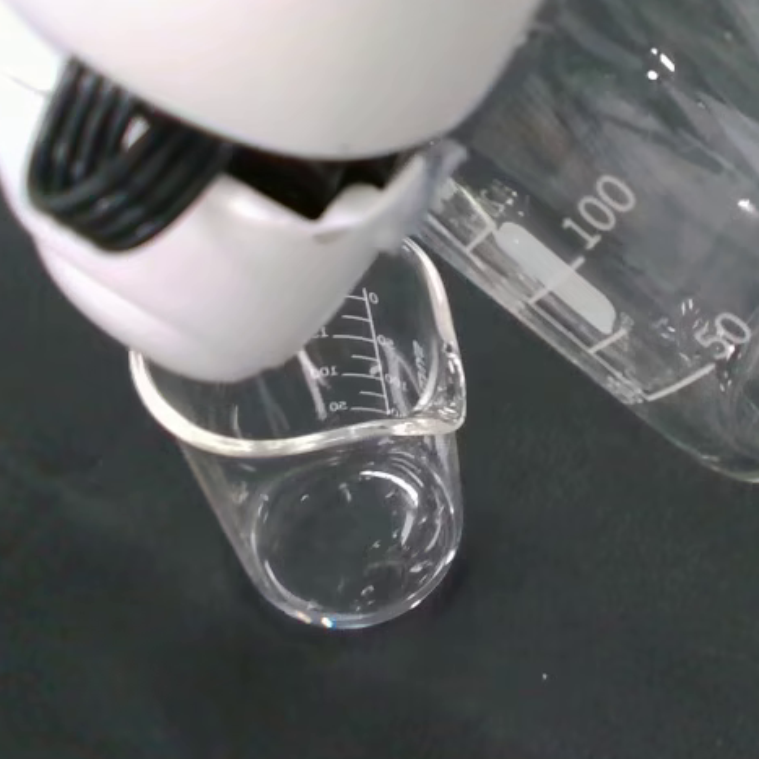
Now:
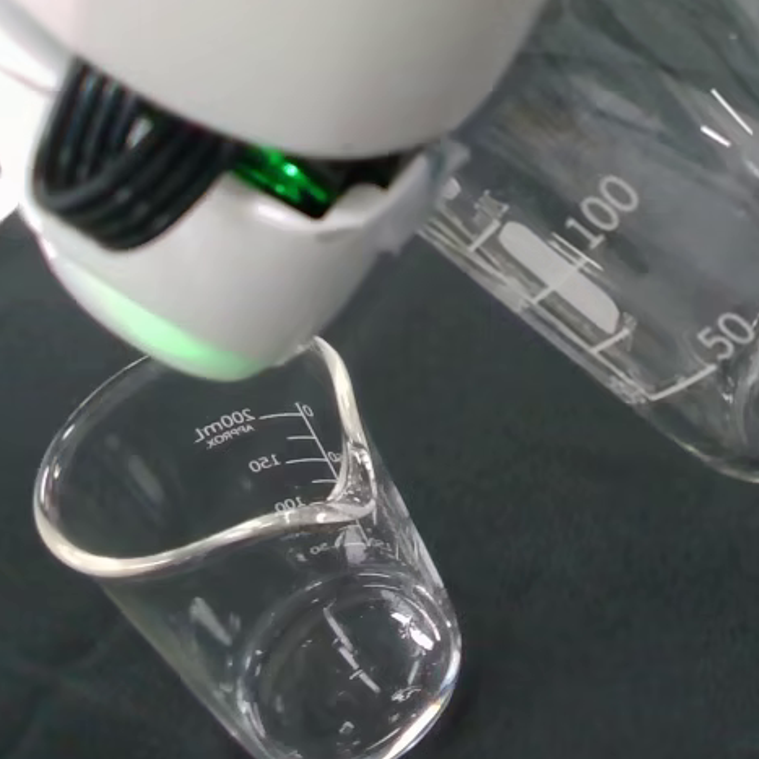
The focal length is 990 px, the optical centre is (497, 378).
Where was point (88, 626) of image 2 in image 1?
[90, 443]
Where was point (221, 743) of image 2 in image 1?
[229, 577]
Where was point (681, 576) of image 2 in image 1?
[664, 493]
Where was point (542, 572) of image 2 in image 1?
[539, 468]
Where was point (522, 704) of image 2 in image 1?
[513, 585]
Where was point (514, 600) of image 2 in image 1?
[511, 490]
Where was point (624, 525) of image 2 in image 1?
[618, 437]
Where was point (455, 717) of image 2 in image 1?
[452, 588]
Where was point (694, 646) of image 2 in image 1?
[669, 558]
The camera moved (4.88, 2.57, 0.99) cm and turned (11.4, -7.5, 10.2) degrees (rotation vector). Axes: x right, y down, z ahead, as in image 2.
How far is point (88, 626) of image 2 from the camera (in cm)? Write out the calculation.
In image 1: (90, 443)
Lens distortion: small
Without the rotation = (90, 443) rotated by (-11.4, 7.5, -10.2) degrees = (256, 699)
Parallax in x = 256 − 88 = 168 px
Pixels from centre = 256 − 497 = -241 px
Depth = (focal length × move right − pixels from centre × move ahead) ÷ parallax = (990 × 4.88 − (-241) × 0.99) ÷ 168 = (4831.2 − (-238.59)) ÷ 168 = 5069.79 ÷ 168 = 30.2 cm
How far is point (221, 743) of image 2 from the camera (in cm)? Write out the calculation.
In image 1: (229, 577)
Lens distortion: small
Without the rotation = (229, 577) rotated by (-11.4, 7.5, -10.2) degrees = (409, 821)
Parallax in x = 409 − 221 = 188 px
Pixels from centre = 409 − 497 = -88 px
Depth = (focal length × move right − pixels from centre × move ahead) ÷ parallax = (990 × 4.88 − (-88) × 0.99) ÷ 188 = (4831.2 − (-87.12)) ÷ 188 = 4918.32 ÷ 188 = 26.2 cm
